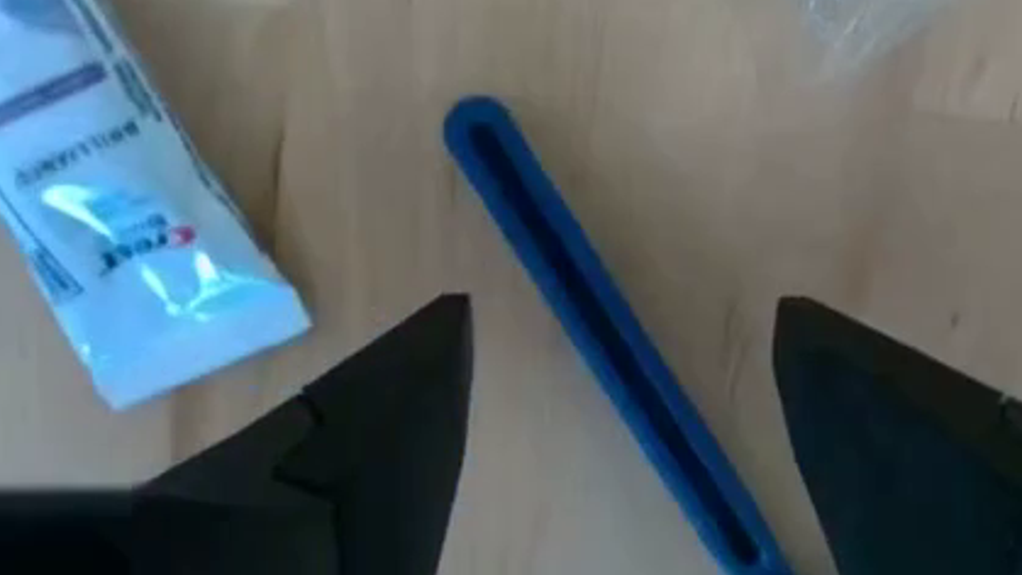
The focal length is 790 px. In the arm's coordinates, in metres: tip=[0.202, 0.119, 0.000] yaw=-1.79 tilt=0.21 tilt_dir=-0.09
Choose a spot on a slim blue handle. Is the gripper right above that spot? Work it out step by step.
Slim blue handle: pixel (574, 288)
Where the gripper would land: (630, 308)
Gap right in the picture ≈ -0.008 m
Gap up in the picture ≈ 0.003 m
Picture right, in the arm's axes = (cos(yaw), sin(yaw)) = (cos(-1.79), sin(-1.79)) = (-0.217, -0.976)
Picture up, in the arm's axes = (-sin(yaw), cos(yaw)) = (0.976, -0.217)
Move = gap right * picture right + gap up * picture up = -0.008 * (-0.217, -0.976) + 0.003 * (0.976, -0.217) = (0.005, 0.007) m
Target = tip + move = (0.202, 0.119) + (0.005, 0.007) = (0.207, 0.126) m
Length of the move = sqrt(0.005^2 + 0.007^2) = 0.009 m
Lined up (within 0.02 m)? 0.009 < 0.02, so yes
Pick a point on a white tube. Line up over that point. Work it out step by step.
White tube: pixel (25, 79)
Where the gripper would land: (630, 308)
Gap right in the picture ≈ -0.081 m
Gap up in the picture ≈ 0.034 m
Picture right, in the arm's axes = (cos(yaw), sin(yaw)) = (cos(-1.79), sin(-1.79)) = (-0.217, -0.976)
Picture up, in the arm's axes = (-sin(yaw), cos(yaw)) = (0.976, -0.217)
Move = gap right * picture right + gap up * picture up = -0.081 * (-0.217, -0.976) + 0.034 * (0.976, -0.217) = (0.051, 0.072) m
Target = tip + move = (0.202, 0.119) + (0.051, 0.072) = (0.253, 0.191) m
Length of the move = sqrt(0.051^2 + 0.072^2) = 0.088 m
Lined up to begin with (within 0.02 m)? 0.088 >= 0.02, so no
